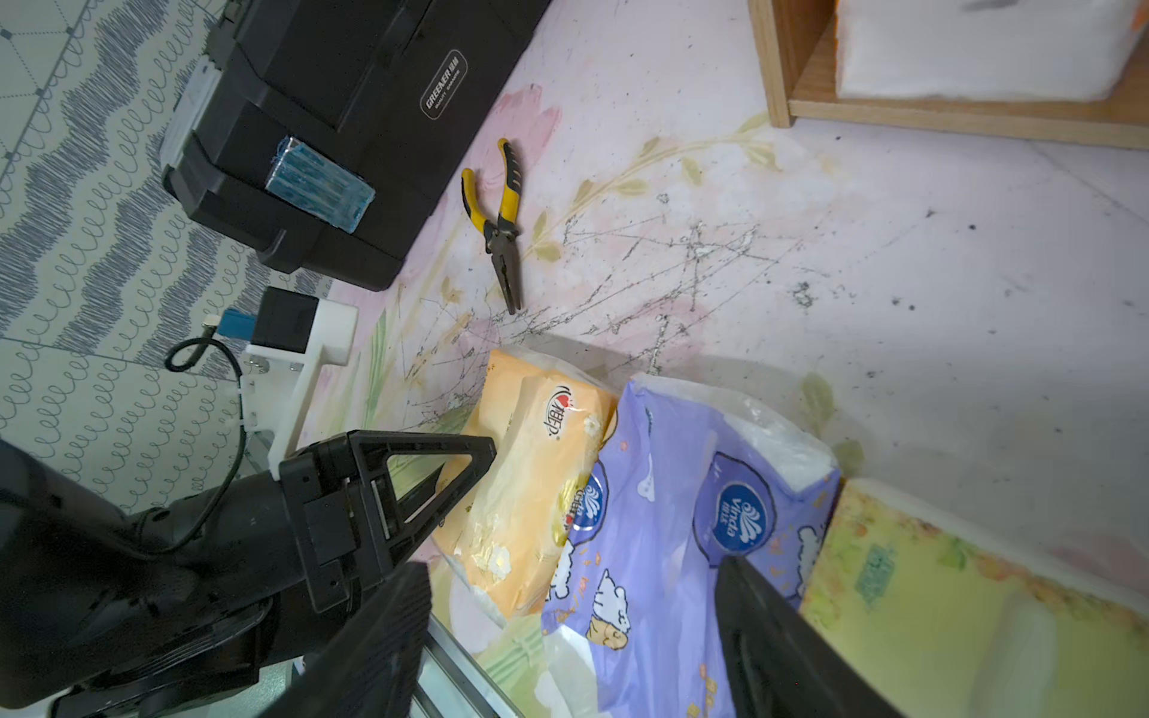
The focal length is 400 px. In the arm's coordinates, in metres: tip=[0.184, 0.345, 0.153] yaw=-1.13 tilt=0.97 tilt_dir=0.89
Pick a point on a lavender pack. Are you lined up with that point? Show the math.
Lavender pack: at (670, 528)
Going straight down, the gripper lands at: (692, 555)
Error right in the picture ≈ -0.009 m
Error up in the picture ≈ 0.010 m
Picture right, in the arm's axes = (cos(yaw), sin(yaw)) = (cos(-1.13), sin(-1.13)) = (0.427, -0.904)
Picture up, in the arm's axes = (-sin(yaw), cos(yaw)) = (0.904, 0.427)
Move = error right × picture right + error up × picture up = -0.009 × (0.427, -0.904) + 0.010 × (0.904, 0.427) = (0.005, 0.012) m
Goal = tip + move = (0.184, 0.345) + (0.005, 0.012) = (0.189, 0.357) m
Distance to move = √(0.005² + 0.012²) = 0.013 m
Lined up (within 0.02 m)? 0.013 < 0.02, so yes
